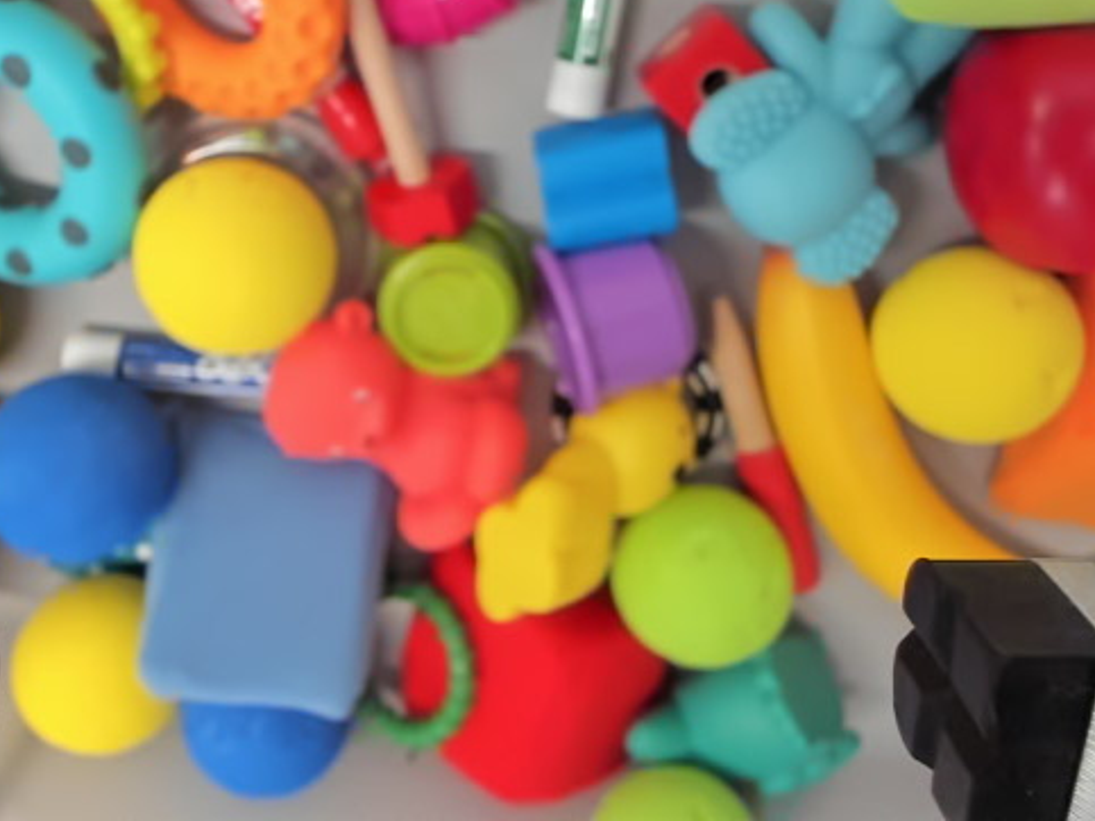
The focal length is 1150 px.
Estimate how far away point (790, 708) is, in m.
0.389
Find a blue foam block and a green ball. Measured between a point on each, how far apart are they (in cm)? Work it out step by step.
Blue foam block: pixel (270, 543), depth ~ 38.6 cm
Green ball: pixel (703, 561), depth ~ 37.5 cm
Difference in the image plane ~ 14.3 cm
Depth difference = 38.6 - 37.5 = 1.1 cm
Total distance = sqrt(difference in the image plane**2 + depth difference**2) = sqrt(14.3**2 + 1.1**2) = 14.3 cm
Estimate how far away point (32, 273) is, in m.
0.367
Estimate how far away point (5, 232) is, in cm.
36.7
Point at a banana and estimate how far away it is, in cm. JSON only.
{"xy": [864, 481], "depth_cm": 38.0}
